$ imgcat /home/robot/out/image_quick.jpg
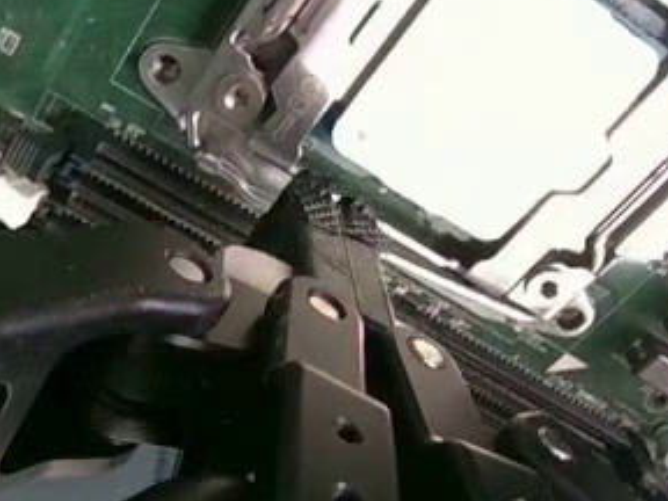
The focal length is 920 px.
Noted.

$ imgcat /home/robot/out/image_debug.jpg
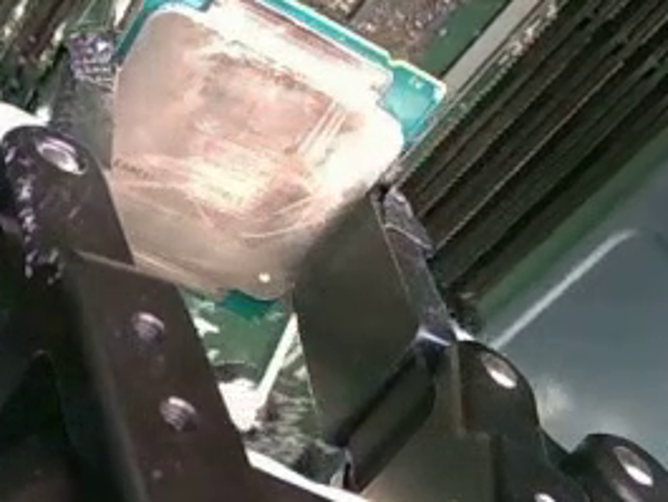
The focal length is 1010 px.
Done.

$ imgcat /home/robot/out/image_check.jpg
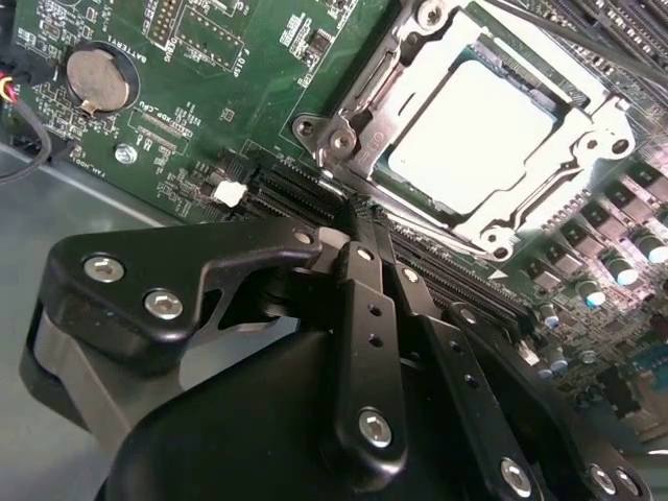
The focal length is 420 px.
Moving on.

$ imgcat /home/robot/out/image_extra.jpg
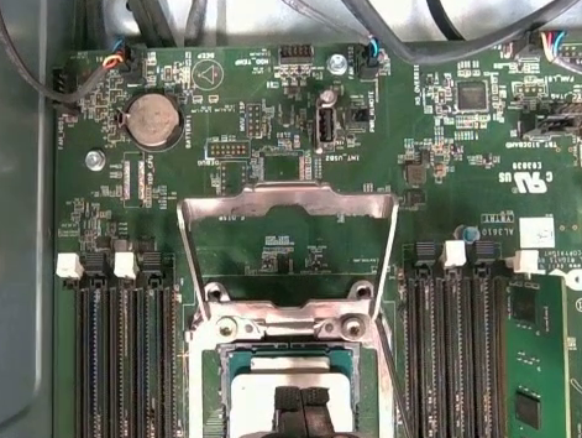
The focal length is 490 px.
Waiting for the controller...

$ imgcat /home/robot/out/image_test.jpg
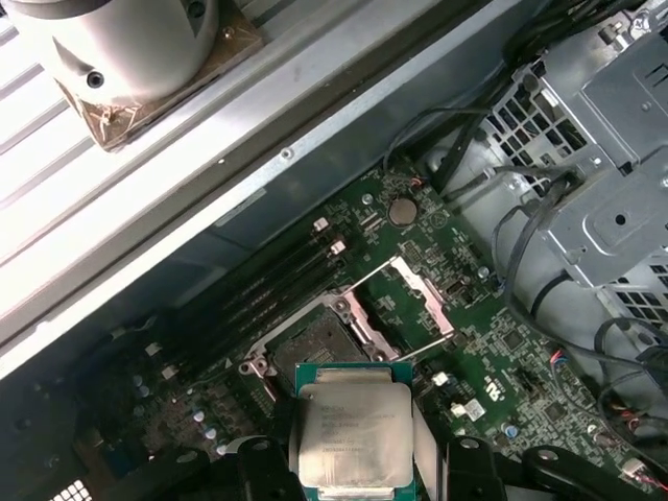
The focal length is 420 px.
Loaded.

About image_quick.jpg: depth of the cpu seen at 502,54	0.152m
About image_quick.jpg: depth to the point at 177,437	0.110m
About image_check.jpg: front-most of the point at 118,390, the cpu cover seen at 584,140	the point at 118,390
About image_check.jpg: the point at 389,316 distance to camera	0.093m
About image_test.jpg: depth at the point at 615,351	0.311m
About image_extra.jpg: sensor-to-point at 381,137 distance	0.189m
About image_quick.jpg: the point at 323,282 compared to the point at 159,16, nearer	the point at 323,282
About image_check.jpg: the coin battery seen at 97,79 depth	0.134m
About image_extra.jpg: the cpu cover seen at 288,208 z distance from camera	0.186m
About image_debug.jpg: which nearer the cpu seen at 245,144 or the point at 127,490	the point at 127,490
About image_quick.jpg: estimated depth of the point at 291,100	0.156m
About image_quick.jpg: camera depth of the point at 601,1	0.150m
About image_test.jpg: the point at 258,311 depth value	0.303m
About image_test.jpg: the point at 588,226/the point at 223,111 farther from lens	the point at 223,111
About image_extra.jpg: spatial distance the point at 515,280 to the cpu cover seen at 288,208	0.084m
